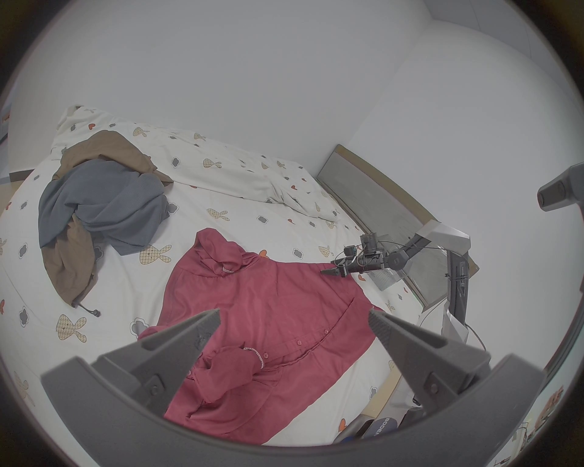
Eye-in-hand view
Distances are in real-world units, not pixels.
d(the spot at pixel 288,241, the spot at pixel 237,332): 37.8cm
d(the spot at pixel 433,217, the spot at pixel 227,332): 124.7cm
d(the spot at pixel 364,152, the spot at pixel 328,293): 135.7cm
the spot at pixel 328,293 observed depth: 48.5cm
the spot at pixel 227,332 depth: 27.2cm
